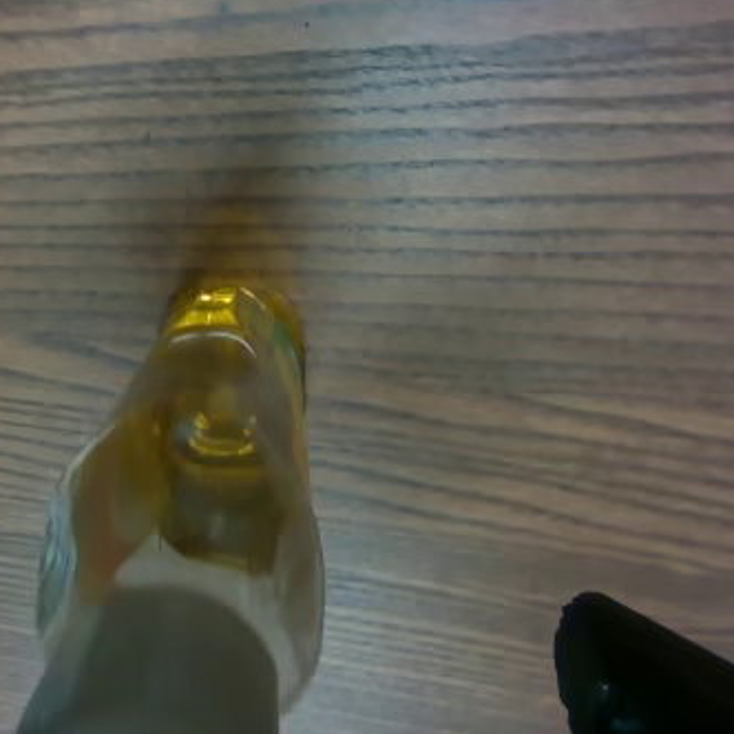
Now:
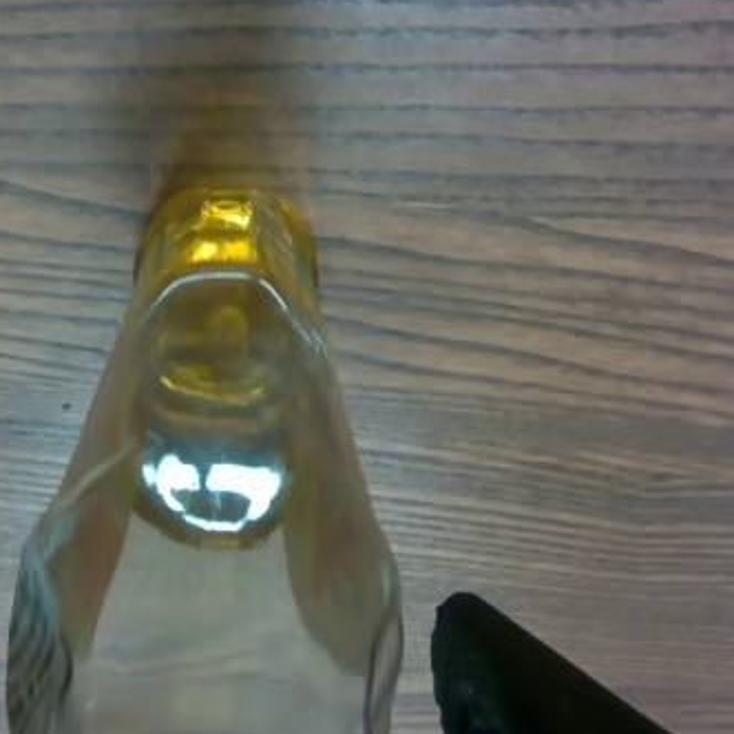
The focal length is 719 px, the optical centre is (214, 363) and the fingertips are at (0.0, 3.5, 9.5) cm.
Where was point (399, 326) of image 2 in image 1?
[409, 475]
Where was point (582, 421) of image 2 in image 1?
[572, 564]
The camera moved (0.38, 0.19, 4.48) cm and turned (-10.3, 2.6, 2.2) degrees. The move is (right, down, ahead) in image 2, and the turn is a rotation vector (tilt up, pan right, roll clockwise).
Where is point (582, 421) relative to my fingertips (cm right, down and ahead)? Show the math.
Same point in image 1: (572, 564)
Lens distortion: small
Without the rotation = (572, 564) rotated by (10.3, -2.6, -2.2) degrees = (527, 415)
Shift in x = 527 - 582 = -55 px
Pixels from centre = 527 - 214 = 313 px
Depth = (focal length · move right - pixels from centre · move ahead) / shift = (719 · 0.38 - 313 · 4.48) / (-55) = (273.22 - 1402.24) / (-55) = -1129.02 / (-55) = 20.5 cm
Right of the camera = (x - centre x) · depth / focal length = (582 - 214) · 20.5 / 719 = 10.5 cm
Down from the camera = (y - centre y) · depth / focal length = (421 - 363) · 20.5 / 719 = 1.7 cm
From the fingertips = (right, down, depth) - fingertips = (10.5, 1.7, 20.5) - (0.0, 3.5, 9.5) = (10.5, -1.8, 11.0) cm
If I closed now, would that point be between the fingertips? no
